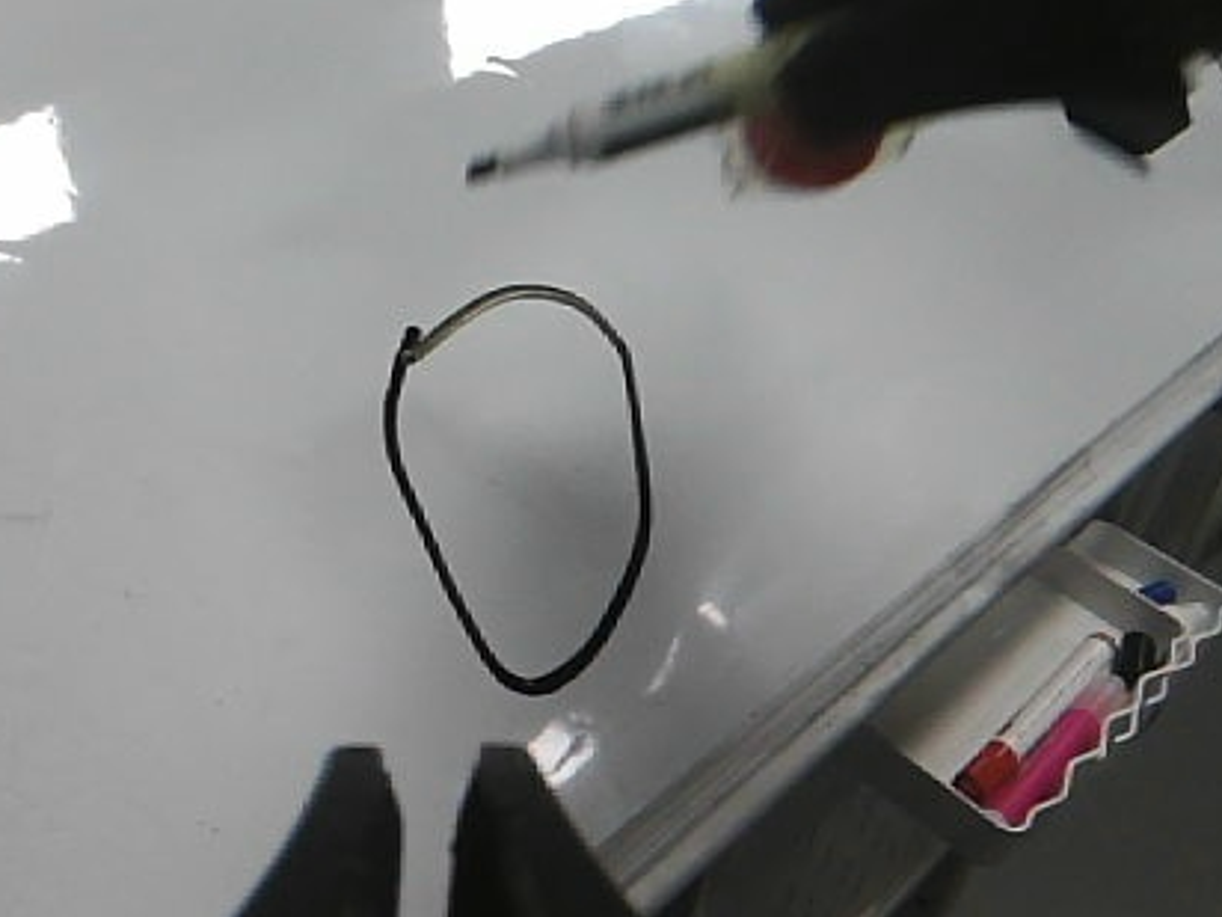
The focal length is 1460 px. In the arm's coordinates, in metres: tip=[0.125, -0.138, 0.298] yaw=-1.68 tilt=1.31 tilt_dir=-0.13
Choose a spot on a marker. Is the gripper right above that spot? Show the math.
Marker: at (624, 108)
Going straight down, the gripper lands at: (429, 852)
Gap right in the picture: about 0.045 m
Gap up in the picture: about 0.217 m
Picture right, in the arm's axes = (cos(yaw), sin(yaw)) = (cos(-1.68), sin(-1.68)) = (-0.109, -0.994)
Picture up, in the arm's axes = (-sin(yaw), cos(yaw)) = (0.994, -0.109)
Move = gap right * picture right + gap up * picture up = 0.045 * (-0.109, -0.994) + 0.217 * (0.994, -0.109) = (0.211, -0.068) m
New position = tip + move = (0.125, -0.138) + (0.211, -0.068) = (0.336, -0.206) m
Distance to move = sqrt(0.211^2 + (-0.068)^2) = 0.222 m
Lined up (within 0.02 m)? 0.222 >= 0.02, so no
